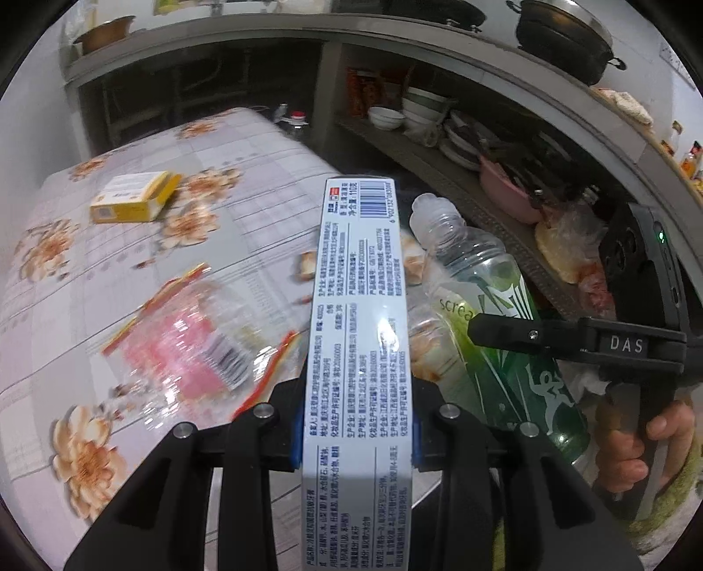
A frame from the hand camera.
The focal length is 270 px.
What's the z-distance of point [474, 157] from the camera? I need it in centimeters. Looks like 68.3 centimeters.
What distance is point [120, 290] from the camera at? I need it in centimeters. 19.4 centimeters, roughly.
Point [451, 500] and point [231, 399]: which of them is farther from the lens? The farther one is point [231, 399].
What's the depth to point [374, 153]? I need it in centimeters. 116.7 centimeters from the camera.
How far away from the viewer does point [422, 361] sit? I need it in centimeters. Maybe 21.5 centimeters.
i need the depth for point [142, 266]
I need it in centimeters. 21.5 centimeters.
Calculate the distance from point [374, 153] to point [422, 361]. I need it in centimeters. They're about 120.5 centimeters apart.
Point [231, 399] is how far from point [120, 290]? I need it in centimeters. The distance is about 16.6 centimeters.
